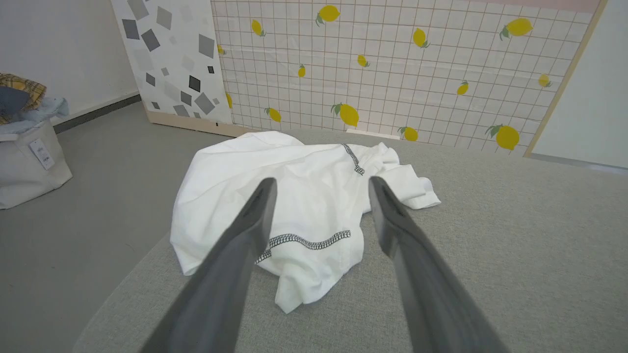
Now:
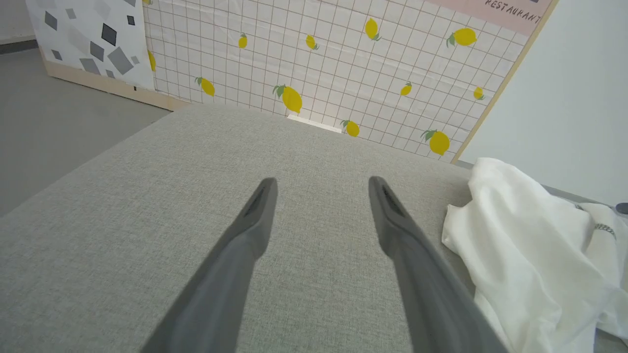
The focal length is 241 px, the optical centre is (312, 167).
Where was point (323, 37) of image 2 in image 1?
[373, 55]
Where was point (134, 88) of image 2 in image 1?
[216, 124]
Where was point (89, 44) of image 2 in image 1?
[180, 93]
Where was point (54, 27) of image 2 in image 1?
[153, 84]
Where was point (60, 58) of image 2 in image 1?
[158, 107]
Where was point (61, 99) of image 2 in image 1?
[162, 140]
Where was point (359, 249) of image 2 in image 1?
[437, 231]
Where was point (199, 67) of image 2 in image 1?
[267, 99]
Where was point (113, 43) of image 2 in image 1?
[198, 90]
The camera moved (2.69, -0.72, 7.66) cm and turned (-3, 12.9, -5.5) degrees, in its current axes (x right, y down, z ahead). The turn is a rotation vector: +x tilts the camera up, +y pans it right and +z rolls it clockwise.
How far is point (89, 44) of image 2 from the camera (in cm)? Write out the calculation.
Match in image 1: (180, 93)
Lens distortion: too large to triangulate
Estimated depth ≈ 92.6 cm
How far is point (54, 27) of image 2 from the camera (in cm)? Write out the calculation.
Match in image 1: (153, 84)
Lens distortion: too large to triangulate
Estimated depth ≈ 90.5 cm
